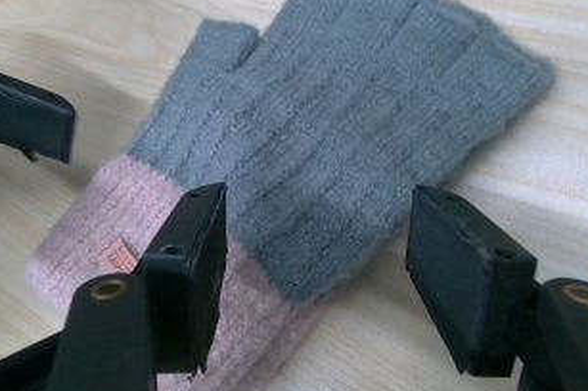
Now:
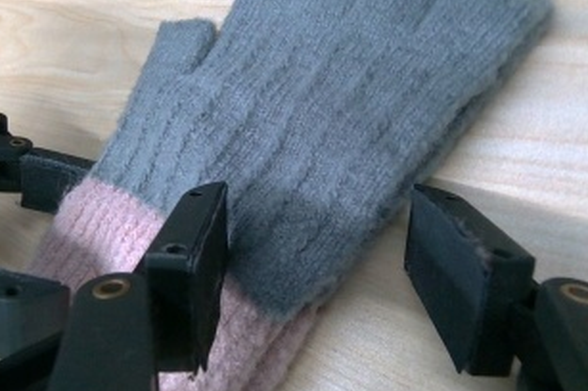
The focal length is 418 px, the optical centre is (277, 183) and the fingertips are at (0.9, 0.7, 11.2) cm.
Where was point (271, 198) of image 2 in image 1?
[298, 198]
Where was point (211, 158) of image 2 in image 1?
[249, 151]
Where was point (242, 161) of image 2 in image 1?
[275, 161]
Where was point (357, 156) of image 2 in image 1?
[381, 174]
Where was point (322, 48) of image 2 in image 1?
[359, 75]
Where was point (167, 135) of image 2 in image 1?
[206, 126]
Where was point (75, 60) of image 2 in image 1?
[95, 30]
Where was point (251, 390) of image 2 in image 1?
[262, 364]
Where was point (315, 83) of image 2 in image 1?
[349, 105]
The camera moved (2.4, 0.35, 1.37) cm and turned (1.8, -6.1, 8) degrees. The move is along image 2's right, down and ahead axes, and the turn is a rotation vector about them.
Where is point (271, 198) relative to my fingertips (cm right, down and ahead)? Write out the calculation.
In image 1: (298, 198)
Lens distortion: small
Without the rotation = (298, 198) rotated by (-1.8, 6.1, -8) degrees = (346, 205)
Parallax in x = 346 - 271 = 75 px
Pixels from centre = 346 - 277 = 69 px
Depth = (focal length * move right - pixels from centre * move ahead) / parallax = (418 * 2.4 - 69 * 1.37) / 75 = (1003.2 - 94.53) / 75 = 908.67 / 75 = 12.1 cm
Right of the camera = (x - centre x) * depth / focal length = (271 - 277) * 12.1 / 418 = -0.2 cm
Down from the camera = (y - centre y) * depth / focal length = (198 - 183) * 12.1 / 418 = 0.4 cm
From the fingertips = (right, down, depth) - fingertips = (-0.2, 0.4, 12.1) - (0.9, 0.7, 11.2) = (-1.1, -0.3, 0.9) cm
Between the fingers? maybe
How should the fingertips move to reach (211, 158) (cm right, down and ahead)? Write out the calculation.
In image 1: (249, 151)
Lens distortion: small
Without the rotation = (249, 151) rotated by (-1.8, 6.1, -8) degrees = (290, 165)
Parallax in x = 290 - 211 = 79 px
Pixels from centre = 290 - 277 = 13 px
Depth = (focal length * move right - pixels from centre * move ahead) / parallax = (418 * 2.4 - 13 * 1.37) / 79 = (1003.2 - 17.81) / 79 = 985.39 / 79 = 12.5 cm
Right of the camera = (x - centre x) * depth / focal length = (211 - 277) * 12.5 / 418 = -2.0 cm
Down from the camera = (y - centre y) * depth / focal length = (158 - 183) * 12.5 / 418 = -0.7 cm
From the fingertips = (right, down, depth) - fingertips = (-2.0, -0.7, 12.5) - (0.9, 0.7, 11.2) = (-2.9, -1.4, 1.3) cm
Between the fingers? no
